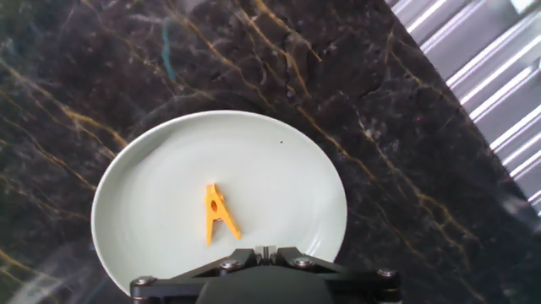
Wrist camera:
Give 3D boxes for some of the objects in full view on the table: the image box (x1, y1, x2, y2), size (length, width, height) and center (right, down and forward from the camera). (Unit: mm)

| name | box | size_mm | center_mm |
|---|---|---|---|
| white plate | [91, 111, 347, 294] | [194, 147, 28] | [-40, 35, 308] |

